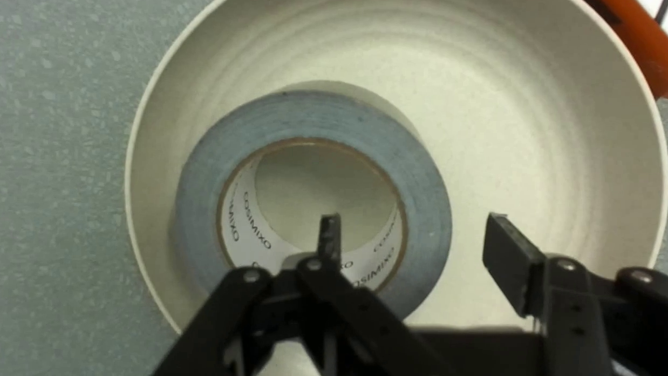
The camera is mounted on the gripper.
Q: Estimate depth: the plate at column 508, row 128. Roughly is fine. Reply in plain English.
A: Somewhere near 20cm.
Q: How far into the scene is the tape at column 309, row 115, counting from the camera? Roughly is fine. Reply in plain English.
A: Somewhere near 15cm.
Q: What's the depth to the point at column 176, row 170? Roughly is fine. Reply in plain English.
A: I'd say 20cm.
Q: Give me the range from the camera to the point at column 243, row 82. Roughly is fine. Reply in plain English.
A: I'd say 19cm.
